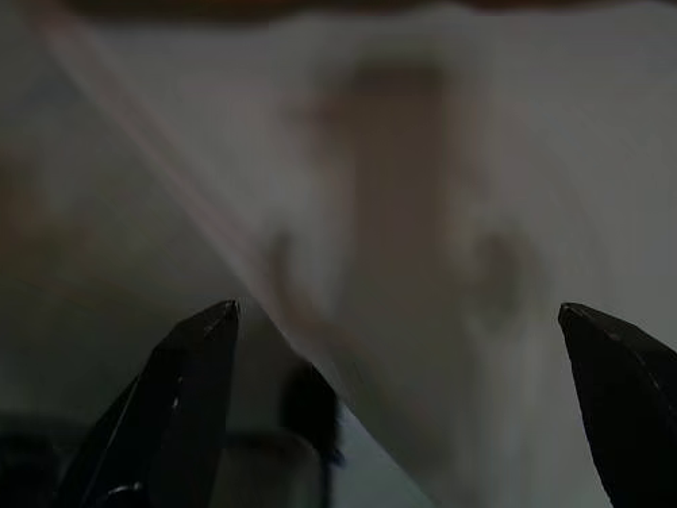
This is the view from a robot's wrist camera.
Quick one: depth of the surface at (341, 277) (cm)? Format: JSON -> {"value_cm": 20.6}
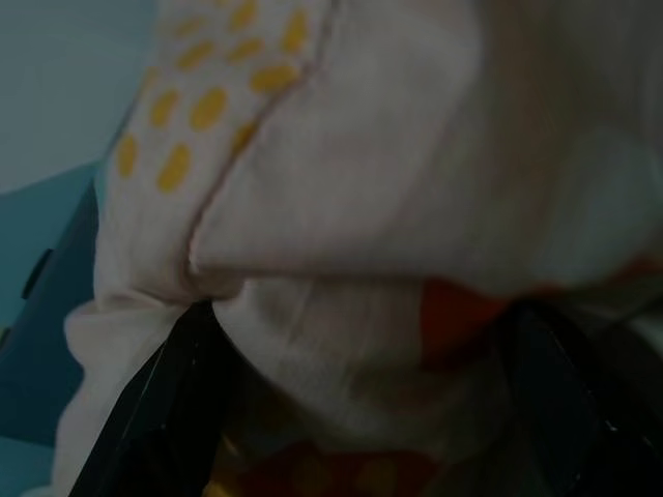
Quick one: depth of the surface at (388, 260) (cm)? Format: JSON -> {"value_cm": 7.1}
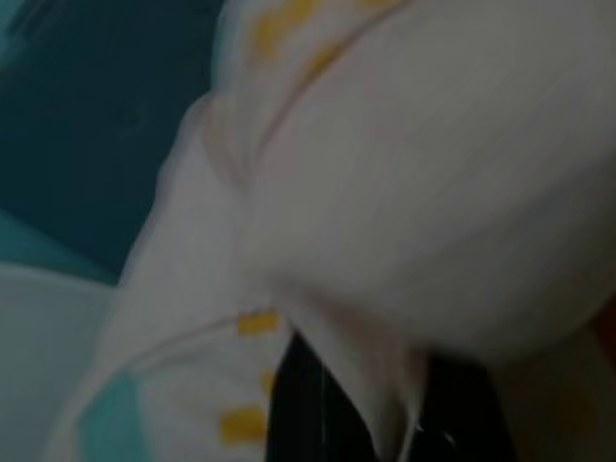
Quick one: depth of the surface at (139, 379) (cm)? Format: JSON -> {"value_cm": 12.3}
